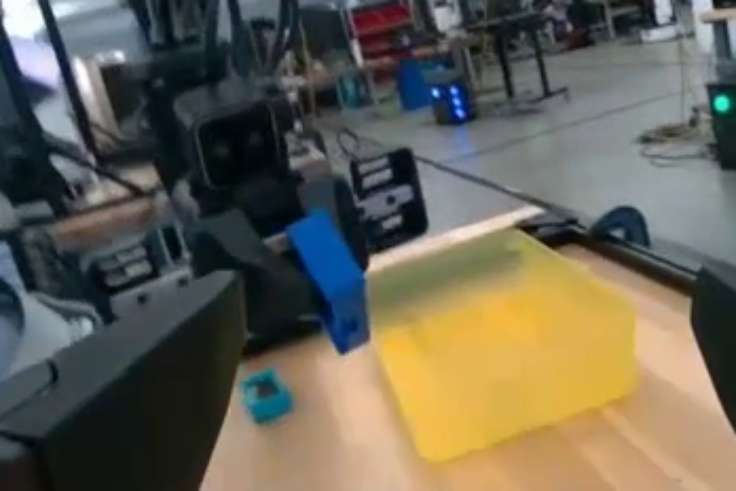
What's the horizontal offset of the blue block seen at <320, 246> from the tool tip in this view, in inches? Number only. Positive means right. -2.0
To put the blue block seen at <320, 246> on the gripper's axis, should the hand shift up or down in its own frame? down
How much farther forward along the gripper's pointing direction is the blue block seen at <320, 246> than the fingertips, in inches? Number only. 6.6
